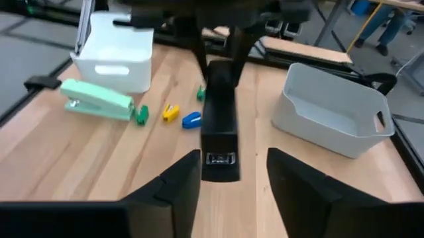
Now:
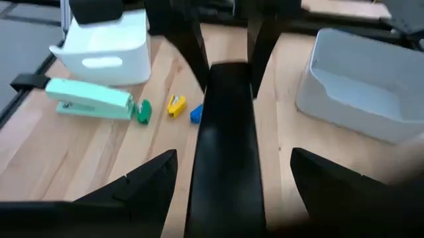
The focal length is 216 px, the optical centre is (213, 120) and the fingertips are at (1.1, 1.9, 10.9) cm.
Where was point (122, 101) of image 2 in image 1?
[125, 103]
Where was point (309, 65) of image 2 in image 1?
[283, 89]
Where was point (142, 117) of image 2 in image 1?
[140, 118]
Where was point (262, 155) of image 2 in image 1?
[241, 158]
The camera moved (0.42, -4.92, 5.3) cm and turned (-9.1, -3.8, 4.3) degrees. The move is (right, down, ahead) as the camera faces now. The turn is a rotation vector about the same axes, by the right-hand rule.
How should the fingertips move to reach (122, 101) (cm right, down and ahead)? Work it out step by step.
Match in image 1: (125, 103)
Lens distortion: small
With the camera's turn undone = (125, 103) rotated by (9.1, 3.8, -4.3) degrees = (137, 75)
Parallax in y = 75 - 101 = -26 px
Pixels from centre = 75 - 120 = -45 px
Depth = (focal length * move down - pixels from centre * move ahead) / parallax = (216 * (-4.92) - (-45) * 5.3) / (-26) = (-1062.72 - (-238.5)) / (-26) = -824.22 / (-26) = 31.7 cm
Right of the camera = (x - centre x) * depth / focal length = (122 - 213) * 31.7 / 216 = -13.4 cm
Down from the camera = (y - centre y) * depth / focal length = (101 - 120) * 31.7 / 216 = -2.8 cm
From the fingertips = (right, down, depth) - fingertips = (-13.4, -2.8, 31.7) - (1.1, 1.9, 10.9) = (-14.5, -4.7, 20.8) cm
Between the fingers? no
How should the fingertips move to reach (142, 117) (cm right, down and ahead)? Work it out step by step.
Match in image 1: (140, 118)
Lens distortion: small
With the camera's turn undone = (140, 118) rotated by (9.1, 3.8, -4.3) degrees = (154, 89)
Parallax in y = 89 - 117 = -28 px
Pixels from centre = 89 - 120 = -31 px
Depth = (focal length * move down - pixels from centre * move ahead) / parallax = (216 * (-4.92) - (-31) * 5.3) / (-28) = (-1062.72 - (-164.3)) / (-28) = -898.42 / (-28) = 32.1 cm
Right of the camera = (x - centre x) * depth / focal length = (142 - 213) * 32.1 / 216 = -10.6 cm
Down from the camera = (y - centre y) * depth / focal length = (117 - 120) * 32.1 / 216 = -0.4 cm
From the fingertips = (right, down, depth) - fingertips = (-10.6, -0.4, 32.1) - (1.1, 1.9, 10.9) = (-11.7, -2.3, 21.2) cm
Between the fingers? no
